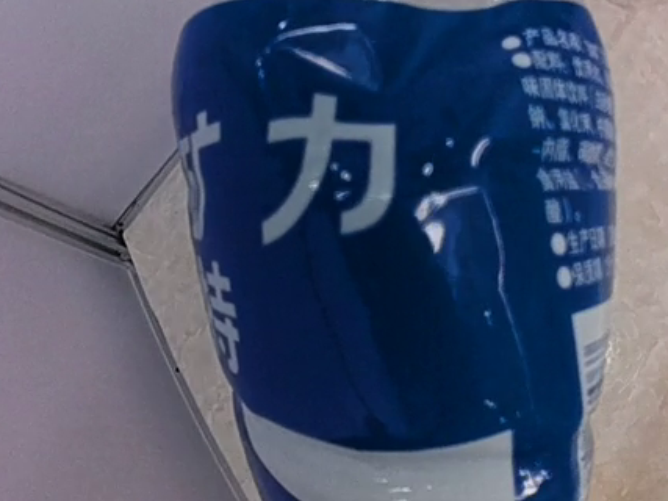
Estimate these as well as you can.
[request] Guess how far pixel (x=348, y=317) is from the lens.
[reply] 5.1 centimeters or so.
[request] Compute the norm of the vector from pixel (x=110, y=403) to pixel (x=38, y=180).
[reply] ~29.2 centimeters
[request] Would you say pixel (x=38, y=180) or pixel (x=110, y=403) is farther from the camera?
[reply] Looks like pixel (x=38, y=180).
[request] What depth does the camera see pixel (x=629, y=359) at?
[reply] Depth: 31.6 centimeters.
